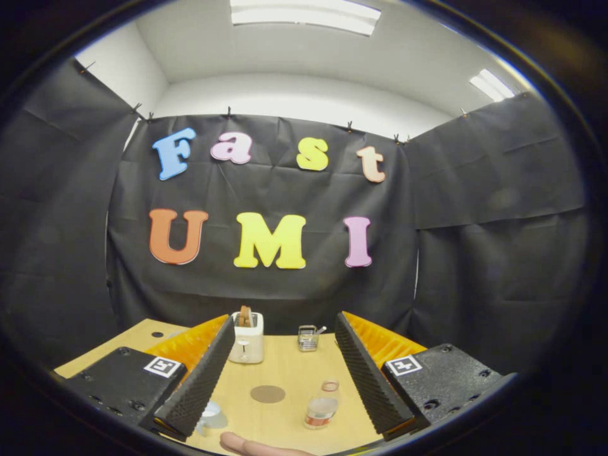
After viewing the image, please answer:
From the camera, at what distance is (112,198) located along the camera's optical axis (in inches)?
31.03

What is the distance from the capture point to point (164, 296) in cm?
79.9

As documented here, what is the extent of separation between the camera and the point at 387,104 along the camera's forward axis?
1.368 metres

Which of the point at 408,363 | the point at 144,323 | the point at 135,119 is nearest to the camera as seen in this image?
the point at 408,363

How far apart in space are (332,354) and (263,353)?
0.871ft

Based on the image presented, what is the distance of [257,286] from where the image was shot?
3.004ft

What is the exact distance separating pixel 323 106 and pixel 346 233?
105.7 cm

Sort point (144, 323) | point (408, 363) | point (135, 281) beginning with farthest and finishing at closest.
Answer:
point (135, 281)
point (144, 323)
point (408, 363)

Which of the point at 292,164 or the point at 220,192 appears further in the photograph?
the point at 292,164

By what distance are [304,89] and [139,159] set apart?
1297 mm

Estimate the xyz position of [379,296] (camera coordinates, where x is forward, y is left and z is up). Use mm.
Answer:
(1056, -434, -430)

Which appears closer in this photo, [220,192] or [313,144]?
[220,192]

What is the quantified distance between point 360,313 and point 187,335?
1.099m

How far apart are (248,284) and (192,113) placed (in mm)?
1304

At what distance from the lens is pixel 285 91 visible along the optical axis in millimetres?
1221

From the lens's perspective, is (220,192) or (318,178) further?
(318,178)

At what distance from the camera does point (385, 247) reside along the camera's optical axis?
111.6 centimetres

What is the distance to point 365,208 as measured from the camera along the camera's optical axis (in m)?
1.124

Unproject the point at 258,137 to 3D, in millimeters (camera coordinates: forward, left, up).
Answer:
(1087, 255, 609)

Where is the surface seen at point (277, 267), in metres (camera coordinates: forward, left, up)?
(0.959, 0.125, -0.214)

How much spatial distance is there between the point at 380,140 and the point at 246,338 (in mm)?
1510

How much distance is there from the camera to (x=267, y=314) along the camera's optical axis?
897mm

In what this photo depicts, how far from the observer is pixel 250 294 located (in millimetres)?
899
